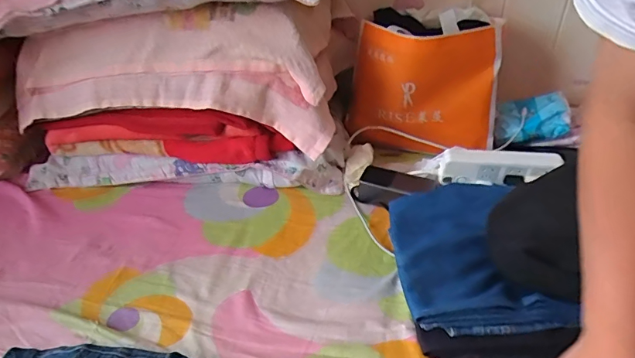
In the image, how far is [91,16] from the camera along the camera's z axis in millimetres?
707

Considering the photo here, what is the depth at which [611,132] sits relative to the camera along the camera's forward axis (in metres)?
0.405

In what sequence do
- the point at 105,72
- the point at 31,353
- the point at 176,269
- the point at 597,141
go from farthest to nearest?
1. the point at 105,72
2. the point at 176,269
3. the point at 31,353
4. the point at 597,141

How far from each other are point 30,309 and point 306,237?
42.0cm

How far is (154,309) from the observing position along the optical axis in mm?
633

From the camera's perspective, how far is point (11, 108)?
85.7cm

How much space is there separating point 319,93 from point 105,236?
0.442m

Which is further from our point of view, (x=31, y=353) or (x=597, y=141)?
(x=31, y=353)

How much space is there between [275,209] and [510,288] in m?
0.387

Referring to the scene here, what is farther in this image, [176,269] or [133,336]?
[176,269]

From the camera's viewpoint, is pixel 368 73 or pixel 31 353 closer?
pixel 31 353

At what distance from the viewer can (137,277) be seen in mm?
680

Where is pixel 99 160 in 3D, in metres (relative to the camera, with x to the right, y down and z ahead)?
(-0.426, -0.036, 0.854)

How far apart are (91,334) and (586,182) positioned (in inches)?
24.66

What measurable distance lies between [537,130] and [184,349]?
0.704 m

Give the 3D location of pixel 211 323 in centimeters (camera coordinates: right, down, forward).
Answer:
(-14.8, 20.2, 61.5)

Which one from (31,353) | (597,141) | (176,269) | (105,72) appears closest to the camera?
(597,141)

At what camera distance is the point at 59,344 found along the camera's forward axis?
597 mm

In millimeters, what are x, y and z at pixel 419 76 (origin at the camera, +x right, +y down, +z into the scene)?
(173, -175, 761)

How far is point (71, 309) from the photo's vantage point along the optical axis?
63.9cm

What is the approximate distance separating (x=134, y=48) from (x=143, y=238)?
1.055 ft

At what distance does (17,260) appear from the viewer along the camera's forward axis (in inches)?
28.00

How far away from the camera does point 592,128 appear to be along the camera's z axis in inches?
16.42
